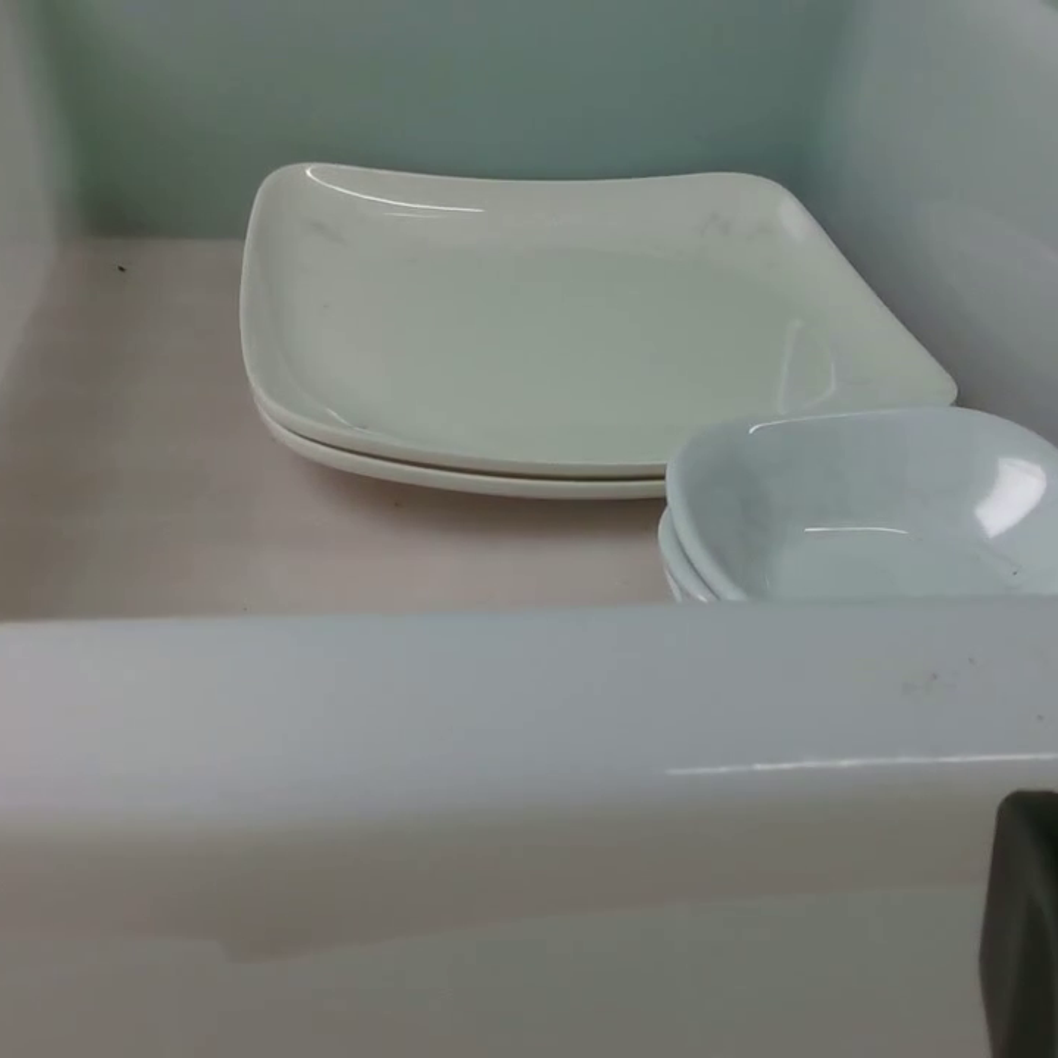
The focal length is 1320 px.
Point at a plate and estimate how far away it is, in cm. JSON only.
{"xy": [506, 325], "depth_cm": 50.4}
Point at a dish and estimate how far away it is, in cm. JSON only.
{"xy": [910, 501], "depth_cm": 38.7}
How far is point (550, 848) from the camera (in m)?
0.137
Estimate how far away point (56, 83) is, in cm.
52.0
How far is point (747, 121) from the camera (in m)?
0.587
